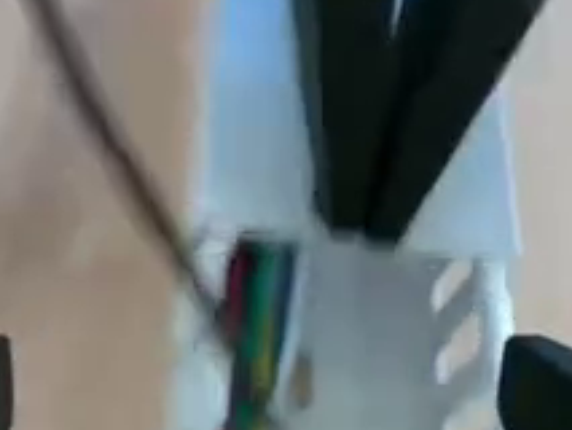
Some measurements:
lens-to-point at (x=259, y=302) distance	17.3 cm
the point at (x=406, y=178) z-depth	13.2 cm
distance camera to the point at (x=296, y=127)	13.8 cm
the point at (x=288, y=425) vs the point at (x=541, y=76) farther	The point at (x=541, y=76)
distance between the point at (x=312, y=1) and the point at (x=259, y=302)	7.1 cm
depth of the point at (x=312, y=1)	12.1 cm
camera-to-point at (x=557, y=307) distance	19.5 cm
